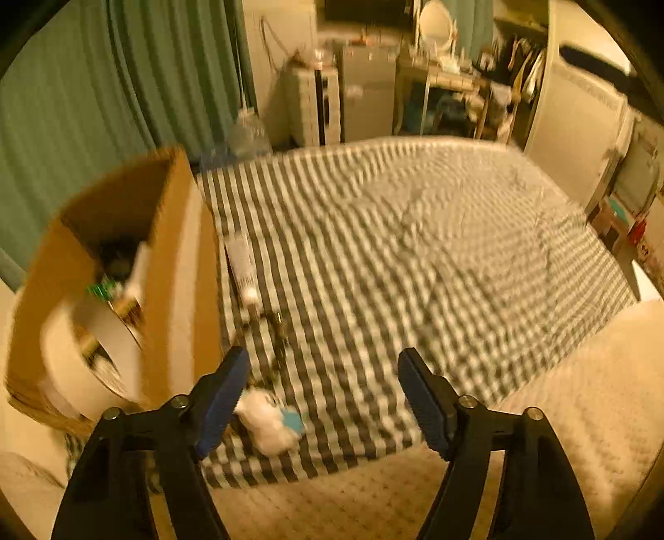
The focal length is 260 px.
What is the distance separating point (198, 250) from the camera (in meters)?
0.24

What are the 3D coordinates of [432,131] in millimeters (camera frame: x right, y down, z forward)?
(839, -1155, 1548)

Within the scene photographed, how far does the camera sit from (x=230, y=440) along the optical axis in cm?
19.3

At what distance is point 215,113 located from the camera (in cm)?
144.1

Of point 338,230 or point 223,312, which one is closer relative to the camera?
point 223,312

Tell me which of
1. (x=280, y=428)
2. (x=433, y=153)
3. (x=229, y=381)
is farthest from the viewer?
(x=433, y=153)

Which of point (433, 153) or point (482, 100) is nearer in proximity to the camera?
point (433, 153)

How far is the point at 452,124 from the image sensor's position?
132.8cm

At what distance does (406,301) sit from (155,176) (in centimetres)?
31.3

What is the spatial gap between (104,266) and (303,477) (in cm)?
37.2

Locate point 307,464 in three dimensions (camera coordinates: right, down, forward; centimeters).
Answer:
(-1.2, 15.3, 18.0)

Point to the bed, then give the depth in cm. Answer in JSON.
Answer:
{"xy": [415, 249], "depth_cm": 30.6}

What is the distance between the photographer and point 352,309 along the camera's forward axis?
0.882 ft

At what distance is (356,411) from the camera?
0.682 ft

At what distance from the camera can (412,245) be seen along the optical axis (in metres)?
0.31

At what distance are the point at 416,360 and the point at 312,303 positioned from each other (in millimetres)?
186

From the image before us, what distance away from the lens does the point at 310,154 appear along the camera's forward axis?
40.8cm

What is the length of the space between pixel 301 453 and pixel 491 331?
236 millimetres
